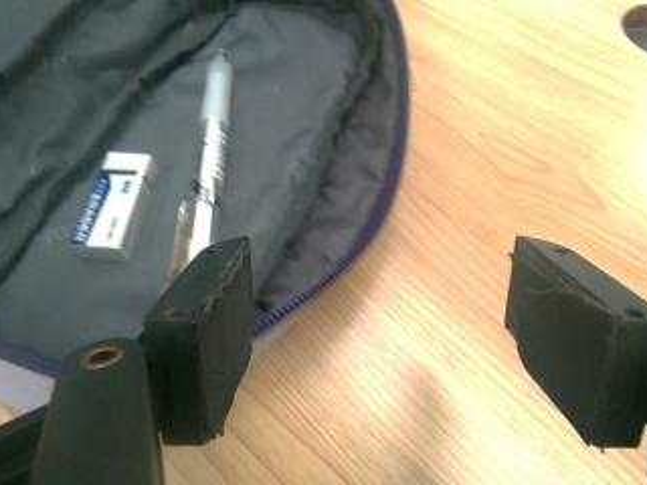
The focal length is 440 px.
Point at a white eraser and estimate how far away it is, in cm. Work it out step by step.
Location: (118, 197)
Edges: (87, 196), (143, 215)
Span in pixels = sqrt((143 - 87)^2 + (215 - 196)^2) = 59 px
Real span: about 2.2 cm
Distance = focal length * real span / span in pixels = 440 * 2.2 / 59 = 16.4 cm
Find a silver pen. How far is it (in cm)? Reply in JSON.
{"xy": [199, 207], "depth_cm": 16.5}
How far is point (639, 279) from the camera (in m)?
0.167
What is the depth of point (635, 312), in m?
0.067
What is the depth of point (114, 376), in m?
0.062
